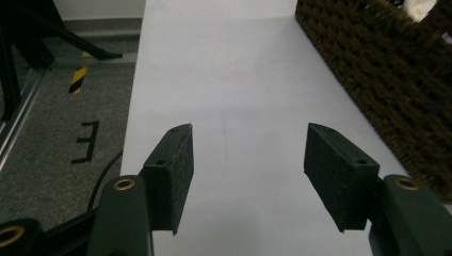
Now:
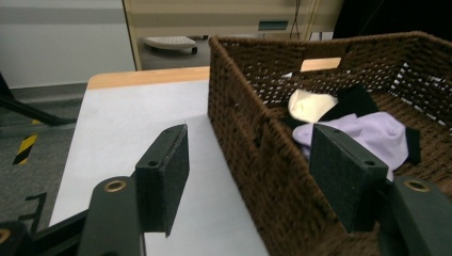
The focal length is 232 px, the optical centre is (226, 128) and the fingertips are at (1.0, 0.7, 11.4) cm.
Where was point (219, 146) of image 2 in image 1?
[313, 47]
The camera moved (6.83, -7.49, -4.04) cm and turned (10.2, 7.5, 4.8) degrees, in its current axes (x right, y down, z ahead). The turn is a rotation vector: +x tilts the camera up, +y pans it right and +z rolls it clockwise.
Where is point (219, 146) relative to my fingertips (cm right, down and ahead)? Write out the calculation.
Same point in image 1: (313, 47)
Lens distortion: small
With the camera's turn undone = (313, 47) rotated by (-10.2, -7.5, -4.8) degrees = (272, 88)
Parallax in y = 88 - 146 = -58 px
Pixels from centre = 88 - 128 = -40 px
Depth = (focal length * move down - pixels from centre * move ahead) / parallax = (232 * (-7.49) - (-40) * (-4.04)) / (-58) = (-1737.68 - 161.6) / (-58) = -1899.28 / (-58) = 32.7 cm
Right of the camera = (x - centre x) * depth / focal length = (219 - 226) * 32.7 / 232 = -1.0 cm
Down from the camera = (y - centre y) * depth / focal length = (146 - 128) * 32.7 / 232 = 2.5 cm
Offset = (right, down, depth) - fingertips = (-1.0, 2.5, 32.7) - (1.0, 0.7, 11.4) = (-2.0, 1.8, 21.3) cm
Between the fingers? no
